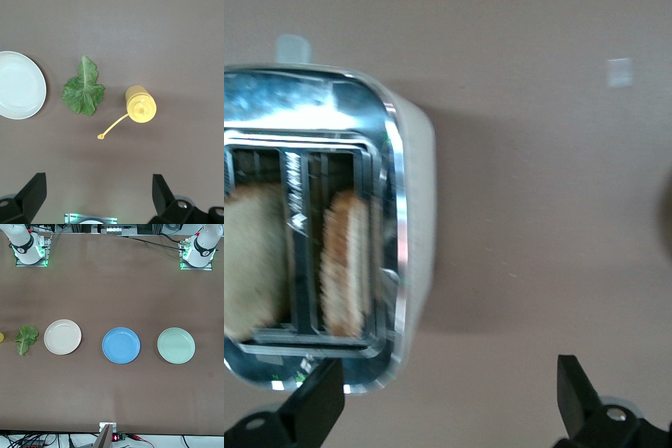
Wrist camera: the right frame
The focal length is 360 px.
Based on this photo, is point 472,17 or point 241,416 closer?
point 472,17

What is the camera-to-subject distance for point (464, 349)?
0.476m

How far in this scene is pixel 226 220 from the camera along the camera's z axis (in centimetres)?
23.6

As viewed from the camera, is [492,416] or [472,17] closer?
[472,17]

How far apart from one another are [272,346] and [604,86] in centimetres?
41.2

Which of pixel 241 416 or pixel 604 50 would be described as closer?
pixel 604 50

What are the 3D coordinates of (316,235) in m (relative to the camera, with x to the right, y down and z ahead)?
(-0.095, 0.009, 0.272)

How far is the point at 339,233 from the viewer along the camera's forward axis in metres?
0.234

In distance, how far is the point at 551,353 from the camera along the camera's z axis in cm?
46.8

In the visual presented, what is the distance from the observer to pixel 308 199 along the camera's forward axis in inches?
10.33

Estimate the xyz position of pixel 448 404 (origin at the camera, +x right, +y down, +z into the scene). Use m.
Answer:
(0.001, 0.250, 0.496)

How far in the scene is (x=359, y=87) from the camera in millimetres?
241

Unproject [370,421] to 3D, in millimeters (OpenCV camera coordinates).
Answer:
(-108, 278, 512)

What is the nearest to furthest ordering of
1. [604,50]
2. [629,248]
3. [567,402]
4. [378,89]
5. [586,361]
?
[567,402] → [378,89] → [604,50] → [629,248] → [586,361]

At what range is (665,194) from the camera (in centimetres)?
41.2

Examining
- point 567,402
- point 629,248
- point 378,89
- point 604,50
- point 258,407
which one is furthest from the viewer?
point 258,407

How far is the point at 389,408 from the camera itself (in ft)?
1.656

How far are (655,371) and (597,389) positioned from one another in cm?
8.1

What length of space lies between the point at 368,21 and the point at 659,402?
605 mm

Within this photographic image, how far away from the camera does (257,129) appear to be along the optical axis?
0.249 metres

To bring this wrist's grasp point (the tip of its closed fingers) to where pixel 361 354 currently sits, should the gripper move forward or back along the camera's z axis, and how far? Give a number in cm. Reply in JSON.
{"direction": "forward", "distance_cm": 12.0}

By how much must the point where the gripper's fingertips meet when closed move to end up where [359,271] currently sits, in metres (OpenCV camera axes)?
(-0.060, -0.032, 0.081)

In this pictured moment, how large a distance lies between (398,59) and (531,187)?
0.684 feet

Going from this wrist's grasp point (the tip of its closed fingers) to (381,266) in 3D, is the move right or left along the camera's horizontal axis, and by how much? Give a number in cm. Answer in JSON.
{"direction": "left", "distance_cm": 5.0}

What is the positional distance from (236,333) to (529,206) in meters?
0.313

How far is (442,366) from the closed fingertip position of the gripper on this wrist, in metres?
0.345

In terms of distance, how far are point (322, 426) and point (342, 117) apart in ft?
0.600
